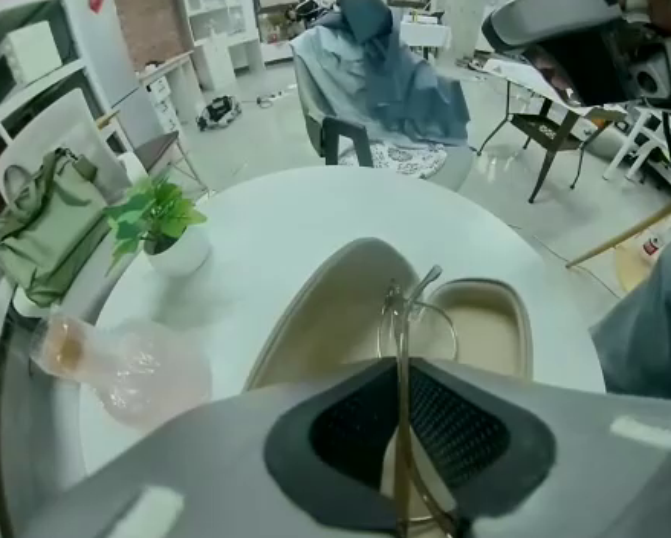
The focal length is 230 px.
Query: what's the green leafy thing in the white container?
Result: It's a small potted plant.
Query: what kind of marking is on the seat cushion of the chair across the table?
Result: It has a dark, swirly print on a white background.
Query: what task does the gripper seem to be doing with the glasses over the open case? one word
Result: Storing.
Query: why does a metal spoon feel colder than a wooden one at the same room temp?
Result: Metal conducts heat away from your hand faster than wood does.
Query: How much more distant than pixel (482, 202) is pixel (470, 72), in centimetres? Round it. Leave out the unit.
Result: 140
